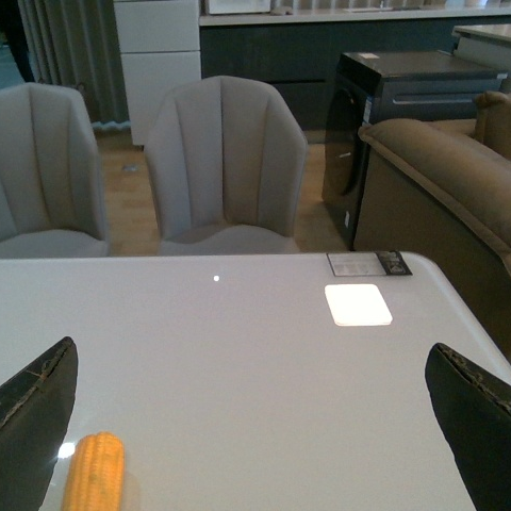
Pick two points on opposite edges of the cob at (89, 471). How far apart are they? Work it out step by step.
Real size: about 5.0 cm
Edge pixels: (69, 470), (124, 474)
Apparent size = sqrt((124 - 69)^2 + (474 - 470)^2) = 55 px
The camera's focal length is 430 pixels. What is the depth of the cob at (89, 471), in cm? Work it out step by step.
Distance = focal length * real size / apparent size = 430 * 5.0 / 55 = 39.1 cm
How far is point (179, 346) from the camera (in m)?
0.62
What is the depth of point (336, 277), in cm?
75.6
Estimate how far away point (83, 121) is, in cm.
122.6
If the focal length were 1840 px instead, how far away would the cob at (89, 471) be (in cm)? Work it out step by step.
Distance = focal length * real size / apparent size = 1840 * 5.0 / 55 = 167.3 cm
